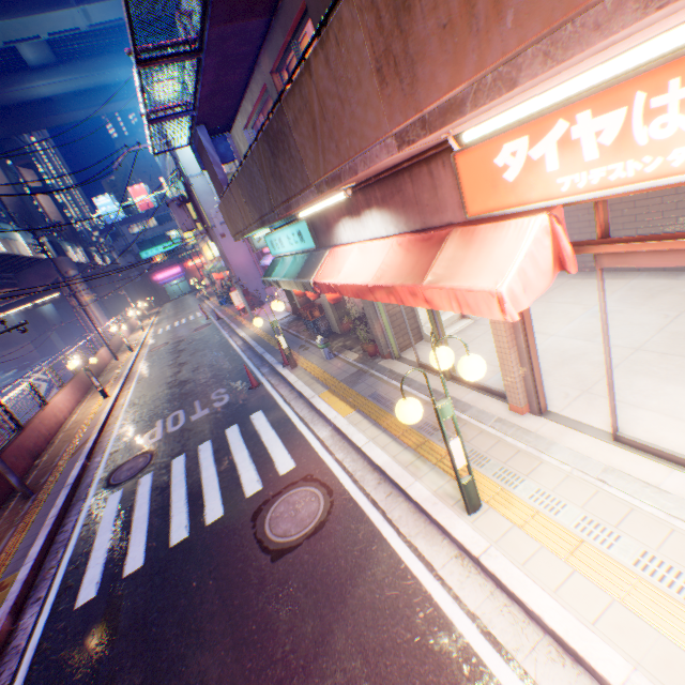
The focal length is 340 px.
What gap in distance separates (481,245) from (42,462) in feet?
48.2

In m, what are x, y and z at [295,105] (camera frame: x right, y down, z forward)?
(-0.57, -2.90, 4.19)

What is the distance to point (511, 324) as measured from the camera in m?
4.97

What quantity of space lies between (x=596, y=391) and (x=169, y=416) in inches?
464

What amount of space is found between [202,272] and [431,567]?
237ft

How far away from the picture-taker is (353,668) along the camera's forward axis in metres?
3.49

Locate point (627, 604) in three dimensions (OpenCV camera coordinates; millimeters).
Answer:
(2508, 2301, 3012)

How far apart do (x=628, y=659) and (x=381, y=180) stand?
5.82 metres

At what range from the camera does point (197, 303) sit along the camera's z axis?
43.5m

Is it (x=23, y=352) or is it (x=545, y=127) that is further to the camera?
(x=23, y=352)

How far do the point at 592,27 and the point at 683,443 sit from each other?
4741 millimetres

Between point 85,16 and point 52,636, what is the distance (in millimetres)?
38129

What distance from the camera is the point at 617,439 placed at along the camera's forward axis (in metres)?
4.45

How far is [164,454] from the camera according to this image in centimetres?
927

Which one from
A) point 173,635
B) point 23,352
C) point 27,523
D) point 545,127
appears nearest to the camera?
point 545,127

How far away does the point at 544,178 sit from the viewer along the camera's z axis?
3102 millimetres

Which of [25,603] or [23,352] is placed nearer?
[25,603]

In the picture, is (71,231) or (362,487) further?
(71,231)

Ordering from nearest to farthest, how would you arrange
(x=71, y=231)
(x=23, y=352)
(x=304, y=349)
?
1. (x=304, y=349)
2. (x=23, y=352)
3. (x=71, y=231)

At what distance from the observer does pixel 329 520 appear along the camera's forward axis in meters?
5.29

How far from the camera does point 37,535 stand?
7.46m

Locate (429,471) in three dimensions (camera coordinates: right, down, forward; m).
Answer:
(1.32, 1.95, 5.17)

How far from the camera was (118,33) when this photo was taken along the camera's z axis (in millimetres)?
32688
